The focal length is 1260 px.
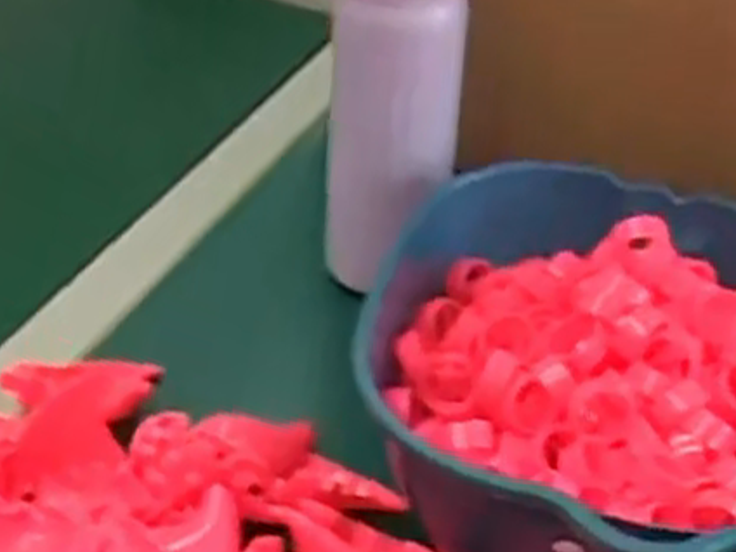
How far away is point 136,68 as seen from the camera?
3.799ft

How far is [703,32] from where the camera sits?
73.7 centimetres

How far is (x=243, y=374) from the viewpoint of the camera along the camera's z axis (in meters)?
0.791

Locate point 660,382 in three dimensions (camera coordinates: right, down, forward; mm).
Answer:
(122, 45, 525)

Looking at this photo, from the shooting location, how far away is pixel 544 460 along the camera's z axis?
510 millimetres

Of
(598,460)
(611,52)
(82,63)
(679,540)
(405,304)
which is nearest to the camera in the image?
(679,540)

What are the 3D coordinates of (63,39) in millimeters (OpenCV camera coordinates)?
(-277, -215, 1151)

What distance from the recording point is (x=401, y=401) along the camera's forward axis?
0.538m

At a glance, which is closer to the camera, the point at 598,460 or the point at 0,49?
the point at 598,460

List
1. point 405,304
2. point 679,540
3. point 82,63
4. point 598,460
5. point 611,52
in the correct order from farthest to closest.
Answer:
point 82,63 → point 611,52 → point 405,304 → point 598,460 → point 679,540

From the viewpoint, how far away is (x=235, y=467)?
0.539 metres

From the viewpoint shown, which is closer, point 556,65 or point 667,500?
point 667,500

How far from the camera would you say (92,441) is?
22.32 inches

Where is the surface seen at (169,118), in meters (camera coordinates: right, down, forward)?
(-0.190, -0.150, 1.213)

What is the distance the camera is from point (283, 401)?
801mm

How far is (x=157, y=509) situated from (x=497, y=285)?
0.649 ft

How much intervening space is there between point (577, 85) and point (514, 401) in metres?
0.354

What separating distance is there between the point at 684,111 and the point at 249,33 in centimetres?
40.1

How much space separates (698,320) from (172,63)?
70.9 centimetres

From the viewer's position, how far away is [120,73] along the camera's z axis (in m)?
1.166

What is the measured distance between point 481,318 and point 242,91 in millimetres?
660

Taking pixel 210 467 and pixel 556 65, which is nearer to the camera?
pixel 210 467

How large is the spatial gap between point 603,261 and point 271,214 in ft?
0.617
